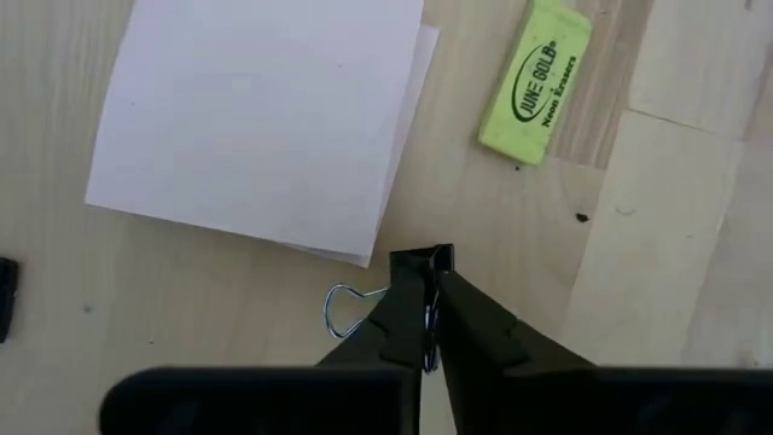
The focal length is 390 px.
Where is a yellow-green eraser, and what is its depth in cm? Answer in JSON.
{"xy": [539, 82], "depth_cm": 11.6}
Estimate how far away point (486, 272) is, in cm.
12.3
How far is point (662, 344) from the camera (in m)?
0.13
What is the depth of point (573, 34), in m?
0.12
